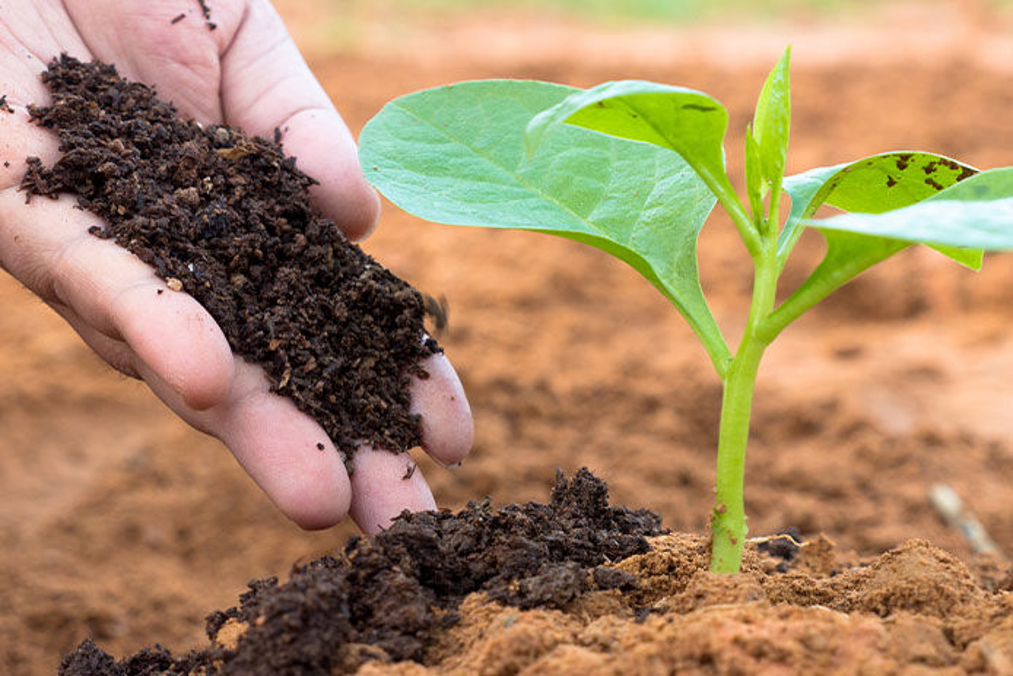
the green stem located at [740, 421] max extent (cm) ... 6.9
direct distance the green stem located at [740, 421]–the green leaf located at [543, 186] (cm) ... 7.0
